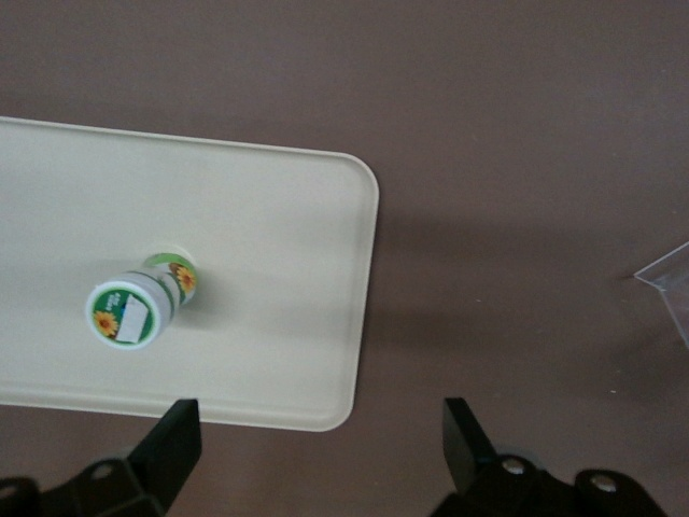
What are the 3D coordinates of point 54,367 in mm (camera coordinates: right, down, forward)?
(-288, 106, 400)

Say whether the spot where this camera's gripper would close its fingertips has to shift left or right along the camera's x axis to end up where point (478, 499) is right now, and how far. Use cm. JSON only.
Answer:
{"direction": "right", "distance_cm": 3.5}

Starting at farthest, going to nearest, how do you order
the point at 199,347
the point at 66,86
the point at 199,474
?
the point at 199,474 > the point at 199,347 > the point at 66,86

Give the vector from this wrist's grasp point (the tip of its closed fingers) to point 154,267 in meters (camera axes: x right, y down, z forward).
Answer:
(-0.149, -0.046, 0.182)

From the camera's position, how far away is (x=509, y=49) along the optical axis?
330mm

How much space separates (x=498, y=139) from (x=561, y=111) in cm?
5.5

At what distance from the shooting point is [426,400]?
0.416 meters

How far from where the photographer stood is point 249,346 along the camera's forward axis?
1.302 ft

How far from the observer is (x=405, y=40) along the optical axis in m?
0.328

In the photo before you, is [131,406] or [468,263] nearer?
[468,263]

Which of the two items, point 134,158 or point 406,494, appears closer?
point 134,158

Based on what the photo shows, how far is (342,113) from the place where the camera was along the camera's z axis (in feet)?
1.122

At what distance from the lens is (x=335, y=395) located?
0.412 metres

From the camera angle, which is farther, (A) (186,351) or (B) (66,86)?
(A) (186,351)

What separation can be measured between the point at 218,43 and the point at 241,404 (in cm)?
32.9

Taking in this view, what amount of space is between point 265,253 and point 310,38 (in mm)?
182

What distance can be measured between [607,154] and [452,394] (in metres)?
0.262

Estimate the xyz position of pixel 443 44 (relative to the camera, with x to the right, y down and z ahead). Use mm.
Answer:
(75, -171, 329)

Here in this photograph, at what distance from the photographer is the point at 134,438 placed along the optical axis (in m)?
0.426

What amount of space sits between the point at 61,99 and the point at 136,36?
0.268 ft

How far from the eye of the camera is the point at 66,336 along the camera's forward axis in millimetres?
392

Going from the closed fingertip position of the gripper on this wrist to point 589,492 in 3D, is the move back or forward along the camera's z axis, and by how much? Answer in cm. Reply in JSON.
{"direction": "back", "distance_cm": 6.8}

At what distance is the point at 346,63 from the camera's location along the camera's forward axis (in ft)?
1.088

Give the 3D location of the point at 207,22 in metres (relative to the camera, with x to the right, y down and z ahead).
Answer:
(-0.112, -0.186, 0.323)

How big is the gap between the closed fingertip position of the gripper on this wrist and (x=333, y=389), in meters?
0.266

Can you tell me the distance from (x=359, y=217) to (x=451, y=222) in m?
0.082

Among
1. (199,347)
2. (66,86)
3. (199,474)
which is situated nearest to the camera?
(66,86)
